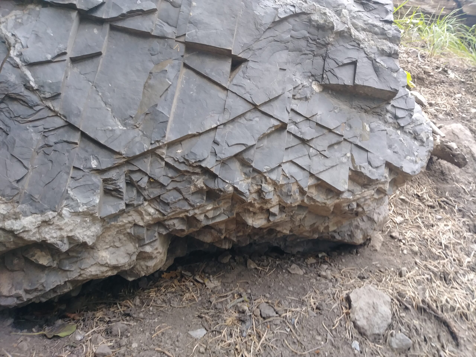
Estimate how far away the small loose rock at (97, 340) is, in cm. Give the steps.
Edges: (90, 339), (104, 339)
True size ≈ 2.6 cm
Size in pixels = 104 − 90 = 14 px
Focal length ≈ 330 px
Depth = focal length × true size ÷ size in pixels = 330 × 2.6 ÷ 14 = 61.3 cm
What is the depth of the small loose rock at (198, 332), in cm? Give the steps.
Edges: (190, 334), (206, 331)
True size ≈ 3.3 cm
Size in pixels = √((206 − 190)² + (334 − 331)²) = 16 px
Depth = focal length × true size ÷ size in pixels = 330 × 3.3 ÷ 16 = 68.1 cm
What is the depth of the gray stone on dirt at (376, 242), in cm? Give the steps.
Edges: (378, 232), (378, 251)
True size ≈ 5.1 cm
Size in pixels = 251 − 232 = 19 px
Depth = focal length × true size ÷ size in pixels = 330 × 5.1 ÷ 19 = 88.6 cm
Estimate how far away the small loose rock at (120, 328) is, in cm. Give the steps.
Edges: (111, 328), (128, 328)
True size ≈ 3.2 cm
Size in pixels = 128 − 111 = 17 px
Depth = focal length × true size ÷ size in pixels = 330 × 3.2 ÷ 17 = 62.1 cm
